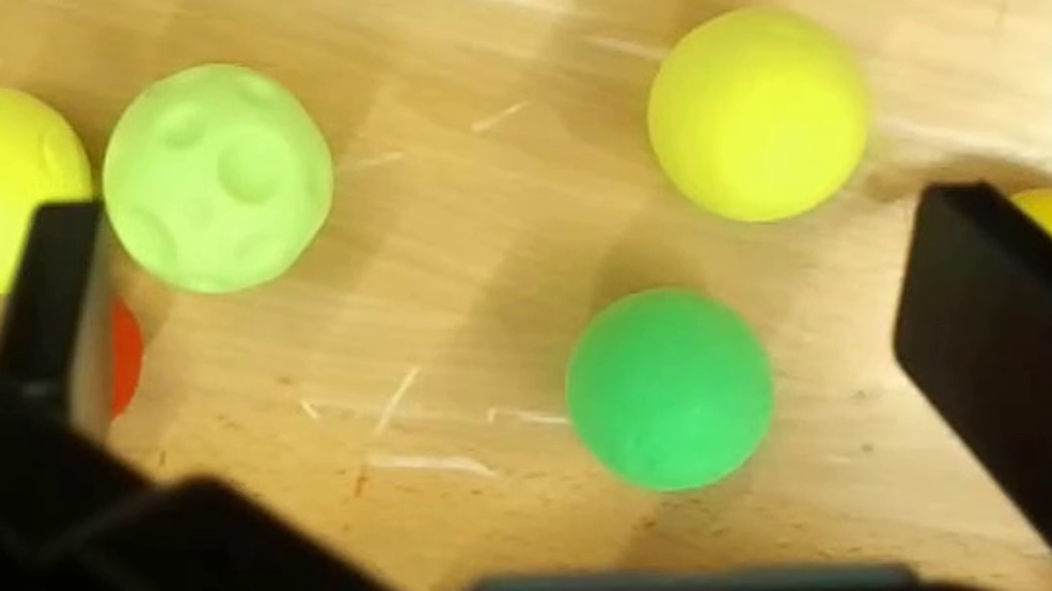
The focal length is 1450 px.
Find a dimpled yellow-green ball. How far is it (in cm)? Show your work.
Position in the image: (219, 178)
Edge pixels: (133, 262), (296, 99)
Apparent span = √((296 − 133)² + (262 − 99)²) = 231 px
Physical span ≈ 6.4 cm
Distance = focal length × physical span / apparent span = 1450 × 6.4 / 231 = 40.2 cm
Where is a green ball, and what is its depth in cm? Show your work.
Position in the image: (670, 389)
Edge pixels: (566, 390), (773, 390)
Apparent span = 773 − 566 = 207 px
Physical span ≈ 5.9 cm
Distance = focal length × physical span / apparent span = 1450 × 5.9 / 207 = 41.3 cm
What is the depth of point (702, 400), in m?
0.41
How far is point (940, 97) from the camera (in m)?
0.42
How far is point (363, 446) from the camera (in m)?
0.46
